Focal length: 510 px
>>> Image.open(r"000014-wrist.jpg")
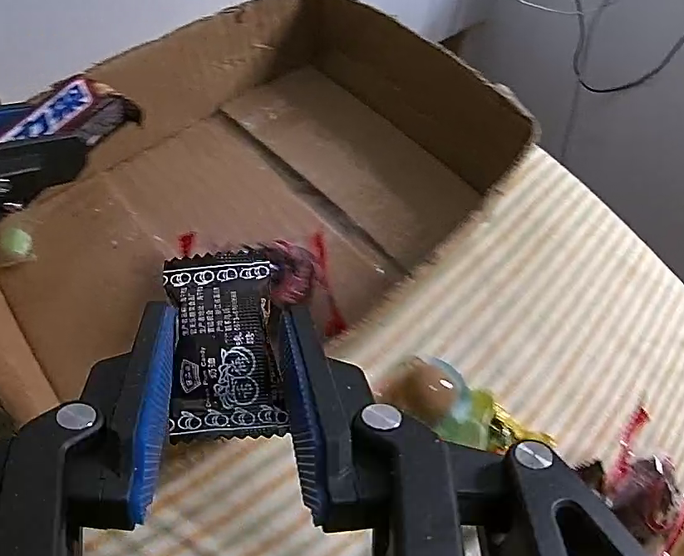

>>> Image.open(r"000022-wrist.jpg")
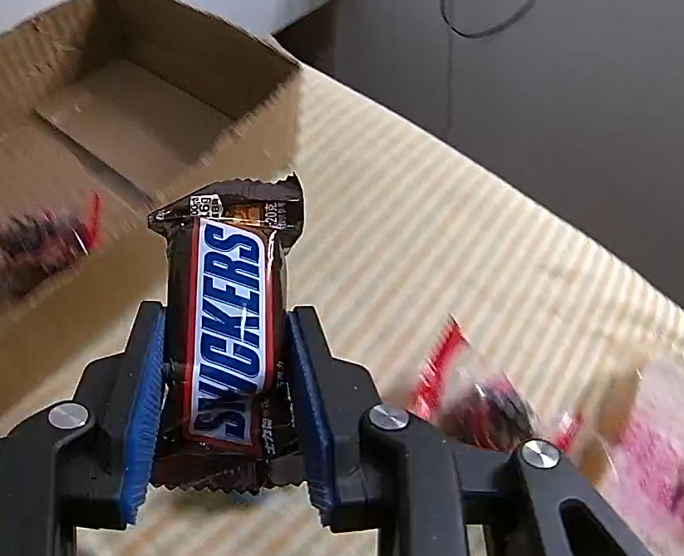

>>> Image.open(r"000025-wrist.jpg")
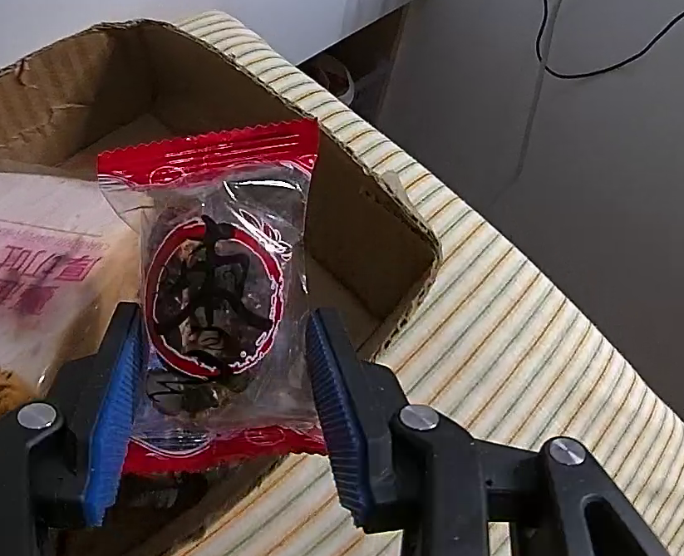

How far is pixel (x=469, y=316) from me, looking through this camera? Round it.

9 inches

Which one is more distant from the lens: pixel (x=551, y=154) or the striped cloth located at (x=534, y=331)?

pixel (x=551, y=154)

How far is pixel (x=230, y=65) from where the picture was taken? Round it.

7 inches

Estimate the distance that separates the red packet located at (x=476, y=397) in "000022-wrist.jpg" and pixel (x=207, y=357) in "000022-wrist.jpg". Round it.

5 inches

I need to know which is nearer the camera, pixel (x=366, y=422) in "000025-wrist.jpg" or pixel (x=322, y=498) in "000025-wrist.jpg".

pixel (x=366, y=422) in "000025-wrist.jpg"

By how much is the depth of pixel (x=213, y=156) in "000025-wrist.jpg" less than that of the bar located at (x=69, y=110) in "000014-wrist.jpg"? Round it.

2 inches

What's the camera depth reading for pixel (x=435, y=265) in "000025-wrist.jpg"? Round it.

6 inches

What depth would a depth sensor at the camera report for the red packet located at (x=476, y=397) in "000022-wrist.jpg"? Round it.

8 inches

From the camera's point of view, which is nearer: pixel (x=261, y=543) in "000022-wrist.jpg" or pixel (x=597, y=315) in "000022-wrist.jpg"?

pixel (x=261, y=543) in "000022-wrist.jpg"

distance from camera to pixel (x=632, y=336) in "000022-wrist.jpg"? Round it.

10 inches

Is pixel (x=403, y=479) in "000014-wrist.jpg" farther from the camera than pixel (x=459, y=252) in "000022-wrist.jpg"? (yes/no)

no

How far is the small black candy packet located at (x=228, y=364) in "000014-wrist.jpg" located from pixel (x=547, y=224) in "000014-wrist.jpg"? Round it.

9 inches

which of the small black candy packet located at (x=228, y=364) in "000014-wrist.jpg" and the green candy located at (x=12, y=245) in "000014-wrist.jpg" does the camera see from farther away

the green candy

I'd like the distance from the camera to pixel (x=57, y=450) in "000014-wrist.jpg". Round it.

3 inches

